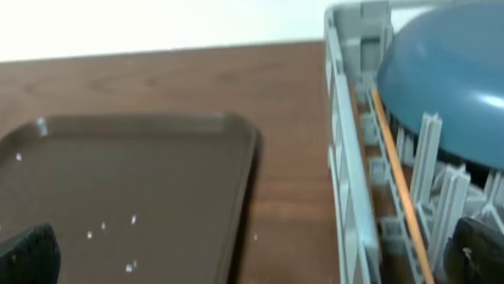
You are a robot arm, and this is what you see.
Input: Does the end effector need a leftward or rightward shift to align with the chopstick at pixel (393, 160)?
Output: right
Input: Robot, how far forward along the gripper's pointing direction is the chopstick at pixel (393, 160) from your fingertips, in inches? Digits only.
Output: 8
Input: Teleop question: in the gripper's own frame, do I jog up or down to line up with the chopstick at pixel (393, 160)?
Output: down
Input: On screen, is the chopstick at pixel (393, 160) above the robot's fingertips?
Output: yes
